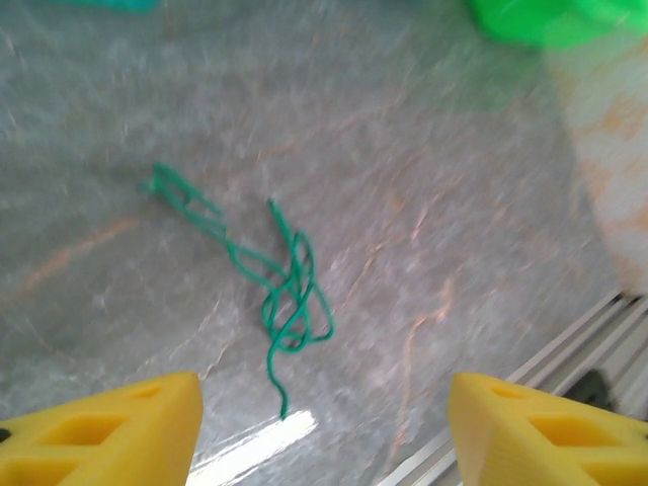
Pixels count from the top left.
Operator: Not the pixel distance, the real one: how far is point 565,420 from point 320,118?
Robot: 24.3 centimetres
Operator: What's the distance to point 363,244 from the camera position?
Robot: 27.8 centimetres
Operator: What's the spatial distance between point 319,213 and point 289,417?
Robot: 12.5 centimetres
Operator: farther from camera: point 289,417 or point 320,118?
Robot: point 320,118
